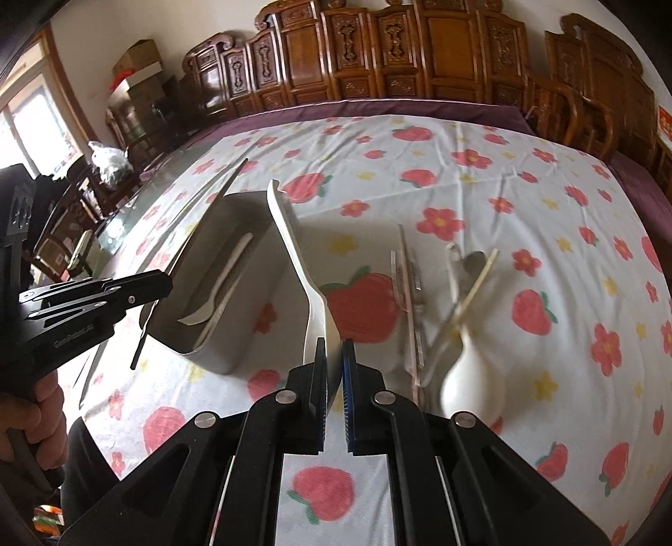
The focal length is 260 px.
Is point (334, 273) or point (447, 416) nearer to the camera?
point (447, 416)

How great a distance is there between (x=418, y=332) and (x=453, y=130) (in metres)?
0.432

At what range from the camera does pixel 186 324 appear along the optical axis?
26.3cm

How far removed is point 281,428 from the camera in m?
0.068

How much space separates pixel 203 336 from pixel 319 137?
449mm

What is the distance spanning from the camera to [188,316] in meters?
0.261

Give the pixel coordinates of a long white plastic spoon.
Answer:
(294, 252)

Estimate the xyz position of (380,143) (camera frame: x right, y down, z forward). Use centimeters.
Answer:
(8.4, -25.4, 41.7)

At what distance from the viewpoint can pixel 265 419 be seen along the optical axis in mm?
67

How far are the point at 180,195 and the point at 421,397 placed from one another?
0.607m

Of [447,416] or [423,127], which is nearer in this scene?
[447,416]

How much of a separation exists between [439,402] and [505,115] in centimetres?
103.6

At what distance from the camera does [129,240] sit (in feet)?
1.500

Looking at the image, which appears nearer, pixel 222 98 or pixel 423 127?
pixel 423 127

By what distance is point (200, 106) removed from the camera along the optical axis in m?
1.306

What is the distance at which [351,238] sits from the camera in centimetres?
29.0

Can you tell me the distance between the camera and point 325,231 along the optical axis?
0.306 metres

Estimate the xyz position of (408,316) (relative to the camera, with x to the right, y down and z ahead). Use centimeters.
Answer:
(6.5, 2.9, 22.1)
